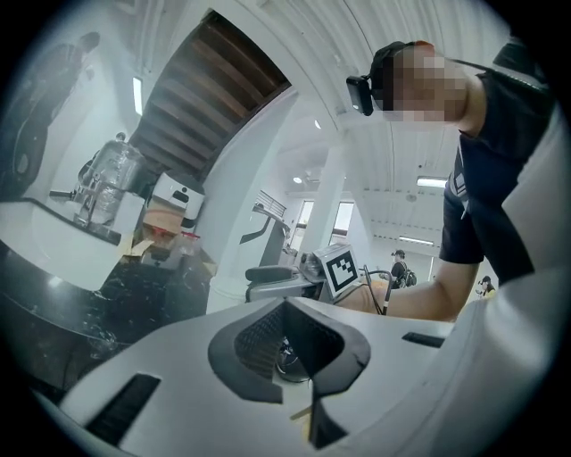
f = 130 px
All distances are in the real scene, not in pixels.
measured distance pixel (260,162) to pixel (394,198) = 2.91 metres
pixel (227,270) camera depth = 0.89 metres
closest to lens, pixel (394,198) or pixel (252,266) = pixel (252,266)
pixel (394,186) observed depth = 2.21 metres
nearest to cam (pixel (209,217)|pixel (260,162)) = pixel (260,162)
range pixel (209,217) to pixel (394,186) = 3.20 metres
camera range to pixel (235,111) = 1.28 metres
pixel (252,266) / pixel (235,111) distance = 1.84 metres
